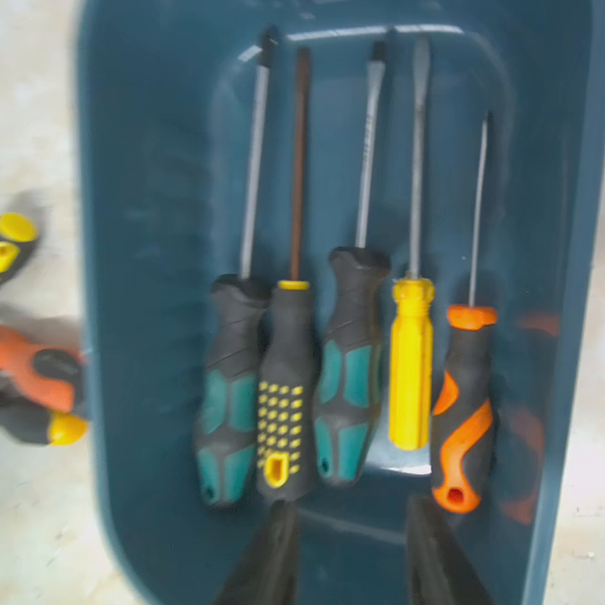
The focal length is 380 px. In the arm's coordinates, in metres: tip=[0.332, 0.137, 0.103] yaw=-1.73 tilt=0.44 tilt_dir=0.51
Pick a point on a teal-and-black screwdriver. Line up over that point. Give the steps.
Teal-and-black screwdriver: pixel (347, 392)
Spot straight below the gripper: (404, 389)
Error right in the picture ~ -0.021 m
Error up in the picture ~ 0.001 m
Picture right, in the arm's axes = (cos(yaw), sin(yaw)) = (cos(-1.73), sin(-1.73)) = (-0.159, -0.987)
Picture up, in the arm's axes = (-sin(yaw), cos(yaw)) = (0.987, -0.159)
Move = error right * picture right + error up * picture up = -0.021 * (-0.159, -0.987) + 0.001 * (0.987, -0.159) = (0.004, 0.021) m
New position = tip + move = (0.332, 0.137) + (0.004, 0.021) = (0.336, 0.158) m
Distance to move = sqrt(0.004**2 + 0.021**2) = 0.021 m
Lined up already (within 0.02 m)? 0.021 >= 0.02, so no
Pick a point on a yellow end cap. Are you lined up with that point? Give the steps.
Yellow end cap: pixel (12, 225)
Spot straight below the gripper: (404, 389)
Error right in the picture ~ -0.215 m
Error up in the picture ~ 0.066 m
Picture right, in the arm's axes = (cos(yaw), sin(yaw)) = (cos(-1.73), sin(-1.73)) = (-0.159, -0.987)
Picture up, in the arm's axes = (-sin(yaw), cos(yaw)) = (0.987, -0.159)
Move = error right * picture right + error up * picture up = -0.215 * (-0.159, -0.987) + 0.066 * (0.987, -0.159) = (0.099, 0.202) m
New position = tip + move = (0.332, 0.137) + (0.099, 0.202) = (0.431, 0.339) m
Distance to move = sqrt(0.099**2 + 0.202**2) = 0.225 m
Lined up (within 0.02 m)? 0.225 >= 0.02, so no
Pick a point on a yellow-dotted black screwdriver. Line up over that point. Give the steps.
Yellow-dotted black screwdriver: pixel (287, 452)
Spot straight below the gripper: (404, 389)
Error right in the picture ~ -0.050 m
Error up in the picture ~ -0.029 m
Picture right, in the arm's axes = (cos(yaw), sin(yaw)) = (cos(-1.73), sin(-1.73)) = (-0.159, -0.987)
Picture up, in the arm's axes = (-sin(yaw), cos(yaw)) = (0.987, -0.159)
Move = error right * picture right + error up * picture up = -0.050 * (-0.159, -0.987) + (-0.029) * (0.987, -0.159) = (-0.021, 0.054) m
New position = tip + move = (0.332, 0.137) + (-0.021, 0.054) = (0.311, 0.191) m
Distance to move = sqrt((-0.021)**2 + 0.054**2) = 0.058 m
Lined up already (within 0.02 m)? 0.058 >= 0.02, so no
